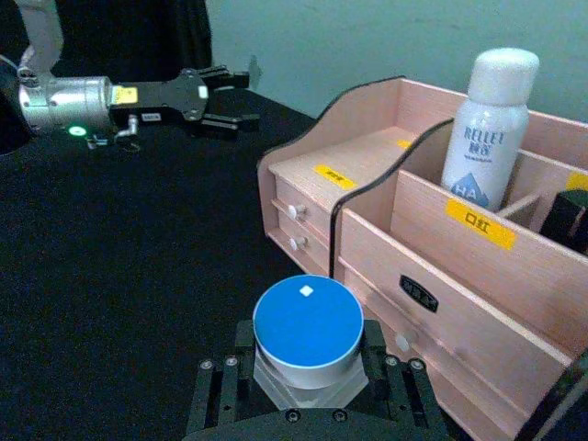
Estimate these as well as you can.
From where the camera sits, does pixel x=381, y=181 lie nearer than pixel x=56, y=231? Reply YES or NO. YES
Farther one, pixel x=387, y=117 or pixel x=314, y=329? Pixel x=387, y=117
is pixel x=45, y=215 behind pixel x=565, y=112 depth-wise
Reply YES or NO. YES
